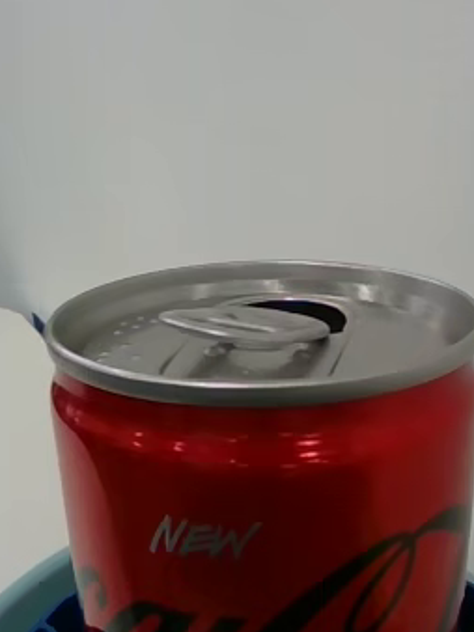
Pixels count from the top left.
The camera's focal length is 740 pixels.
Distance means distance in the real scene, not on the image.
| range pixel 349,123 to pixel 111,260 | 267 mm |
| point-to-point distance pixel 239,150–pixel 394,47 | 110 mm |
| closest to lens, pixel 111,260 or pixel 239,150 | Pixel 239,150 |
